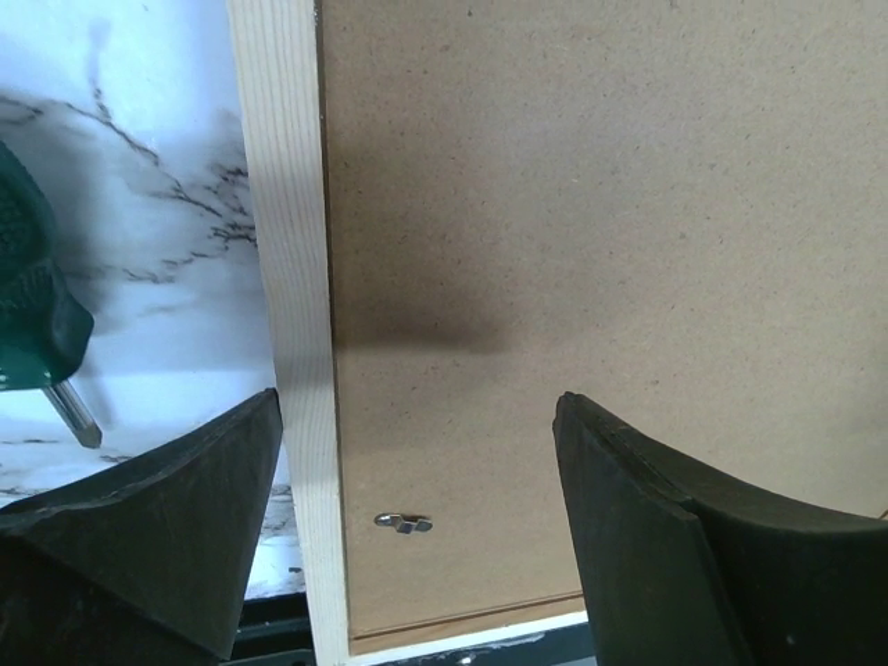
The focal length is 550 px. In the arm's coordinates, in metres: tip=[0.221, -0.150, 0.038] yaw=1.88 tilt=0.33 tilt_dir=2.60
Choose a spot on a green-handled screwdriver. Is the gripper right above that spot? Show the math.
Green-handled screwdriver: at (45, 325)
Where the gripper would land: (409, 359)
Error right in the image ≈ -0.080 m
Error up in the image ≈ 0.038 m
Image right, in the arm's axes = (cos(yaw), sin(yaw)) = (cos(1.88), sin(1.88)) = (-0.304, 0.953)
Image up, in the arm's axes = (-sin(yaw), cos(yaw)) = (-0.953, -0.304)
Move = error right * image right + error up * image up = -0.080 * (-0.304, 0.953) + 0.038 * (-0.953, -0.304) = (-0.012, -0.088) m
New position = tip + move = (0.221, -0.150) + (-0.012, -0.088) = (0.209, -0.238) m
Distance to move = sqrt((-0.012)^2 + (-0.088)^2) = 0.089 m
Lined up (within 0.02 m)? 0.089 >= 0.02, so no
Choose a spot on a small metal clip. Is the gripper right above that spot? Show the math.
Small metal clip: at (405, 523)
Where the gripper would land: (409, 359)
Error right in the image ≈ -0.005 m
Error up in the image ≈ -0.081 m
Image right, in the arm's axes = (cos(yaw), sin(yaw)) = (cos(1.88), sin(1.88)) = (-0.304, 0.953)
Image up, in the arm's axes = (-sin(yaw), cos(yaw)) = (-0.953, -0.304)
Move = error right * image right + error up * image up = -0.005 * (-0.304, 0.953) + (-0.081) * (-0.953, -0.304) = (0.079, 0.020) m
New position = tip + move = (0.221, -0.150) + (0.079, 0.020) = (0.300, -0.130) m
Distance to move = sqrt(0.079^2 + 0.020^2) = 0.081 m
Lined up (within 0.02 m)? 0.081 >= 0.02, so no
